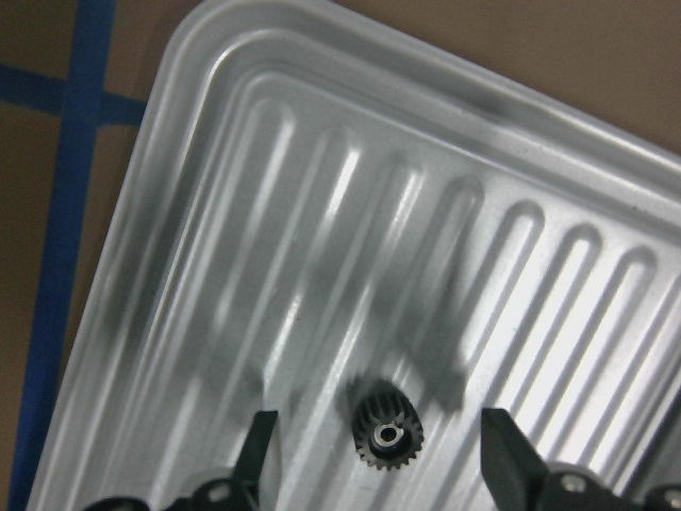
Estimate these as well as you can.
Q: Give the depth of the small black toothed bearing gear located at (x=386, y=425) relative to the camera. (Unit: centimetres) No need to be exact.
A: 15 centimetres.
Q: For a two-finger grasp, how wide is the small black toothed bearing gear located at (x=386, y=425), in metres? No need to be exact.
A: 0.02 metres.
